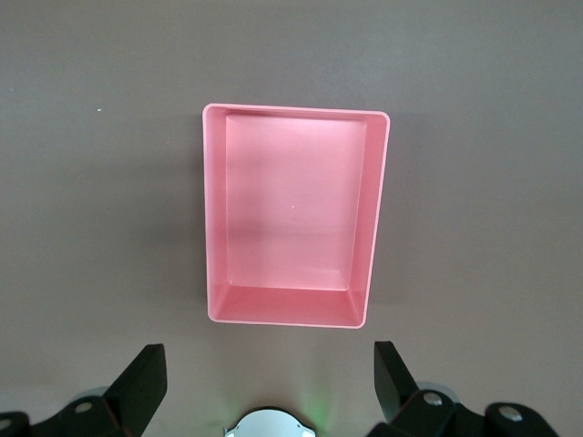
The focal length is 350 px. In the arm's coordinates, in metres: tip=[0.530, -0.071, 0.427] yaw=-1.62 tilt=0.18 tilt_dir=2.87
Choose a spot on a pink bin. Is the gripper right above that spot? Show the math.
Pink bin: at (294, 173)
Where the gripper would land: (294, 181)
Offset right in the picture ≈ 0.000 m
Offset up in the picture ≈ 0.014 m
Picture right, in the arm's axes = (cos(yaw), sin(yaw)) = (cos(-1.62), sin(-1.62)) = (-0.049, -0.999)
Picture up, in the arm's axes = (-sin(yaw), cos(yaw)) = (0.999, -0.049)
Move = offset right × picture right + offset up × picture up = 0.000 × (-0.049, -0.999) + 0.014 × (0.999, -0.049) = (0.014, -0.001) m
New position = tip + move = (0.530, -0.071) + (0.014, -0.001) = (0.544, -0.072) m
Distance to move = √(0.014² + (-0.001)²) = 0.014 m
Lined up (within 0.02 m)? 0.014 < 0.02, so yes
